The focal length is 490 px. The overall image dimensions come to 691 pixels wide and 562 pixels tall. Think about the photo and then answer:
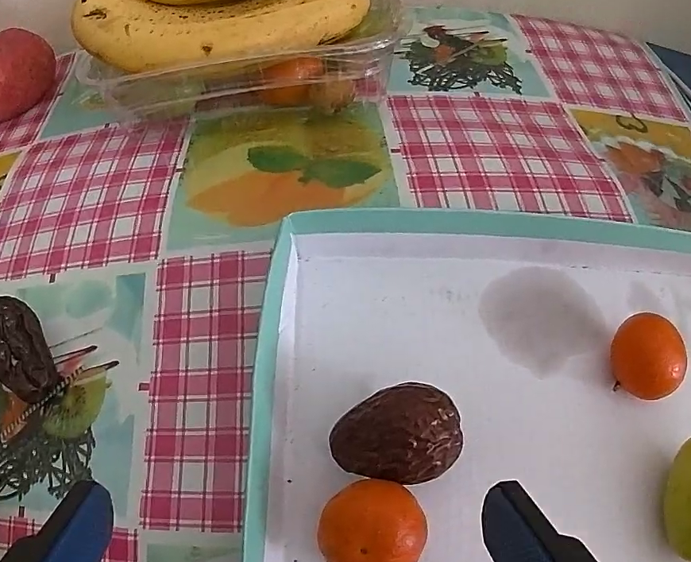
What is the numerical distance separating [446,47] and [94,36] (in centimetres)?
23.5

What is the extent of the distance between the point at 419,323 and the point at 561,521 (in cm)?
9.8

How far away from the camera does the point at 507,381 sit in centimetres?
18.5

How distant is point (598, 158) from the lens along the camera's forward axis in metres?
0.259

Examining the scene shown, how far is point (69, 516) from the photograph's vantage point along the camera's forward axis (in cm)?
7.9

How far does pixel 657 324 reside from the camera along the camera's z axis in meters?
0.168

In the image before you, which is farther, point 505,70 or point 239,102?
point 505,70

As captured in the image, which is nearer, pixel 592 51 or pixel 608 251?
pixel 608 251

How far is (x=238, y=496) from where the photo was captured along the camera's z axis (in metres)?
0.169

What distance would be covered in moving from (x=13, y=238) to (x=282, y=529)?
21.9 centimetres

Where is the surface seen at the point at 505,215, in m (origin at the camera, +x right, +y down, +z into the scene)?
(0.065, -0.028, 0.191)

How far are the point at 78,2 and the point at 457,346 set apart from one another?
0.887 ft

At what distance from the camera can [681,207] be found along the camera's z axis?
0.777 ft

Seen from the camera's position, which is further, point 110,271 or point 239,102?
point 239,102

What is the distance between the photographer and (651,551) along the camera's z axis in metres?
0.148

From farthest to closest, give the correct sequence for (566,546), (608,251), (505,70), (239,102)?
(505,70), (239,102), (608,251), (566,546)

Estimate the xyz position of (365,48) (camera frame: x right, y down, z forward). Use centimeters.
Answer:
(1.2, -11.6, 22.2)

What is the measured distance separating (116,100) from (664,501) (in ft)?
1.102

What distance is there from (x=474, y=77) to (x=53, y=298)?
0.290m

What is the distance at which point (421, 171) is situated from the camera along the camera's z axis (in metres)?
0.245

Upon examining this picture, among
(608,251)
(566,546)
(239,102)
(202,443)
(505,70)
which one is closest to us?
(566,546)

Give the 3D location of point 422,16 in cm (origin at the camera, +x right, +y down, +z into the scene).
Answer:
(6.5, -21.0, 34.3)

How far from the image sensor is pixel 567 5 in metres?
0.346
